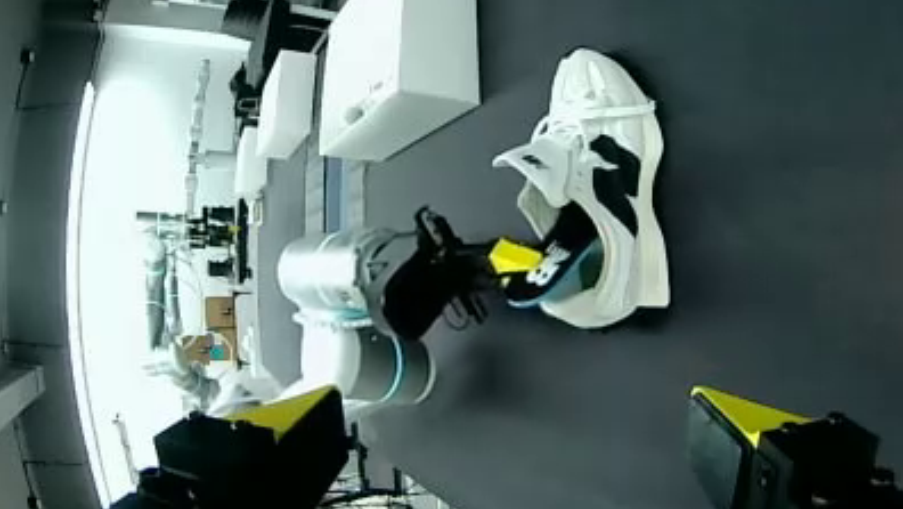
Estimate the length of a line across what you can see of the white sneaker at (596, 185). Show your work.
Actual span ≈ 13.9 cm
Endpoints: (523, 210), (657, 166)
Span in the image = √((657 - 523)² + (210 - 166)²) = 141 px
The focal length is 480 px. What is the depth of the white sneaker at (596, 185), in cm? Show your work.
Depth = focal length × actual span / span in the image = 480 × 13.9 / 141 = 47.3 cm
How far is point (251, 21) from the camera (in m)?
3.78
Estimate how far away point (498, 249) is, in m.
0.41
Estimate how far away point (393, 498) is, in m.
1.95
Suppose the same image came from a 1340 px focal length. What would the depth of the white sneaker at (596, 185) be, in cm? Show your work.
Depth = focal length × actual span / span in the image = 1340 × 13.9 / 141 = 132.1 cm
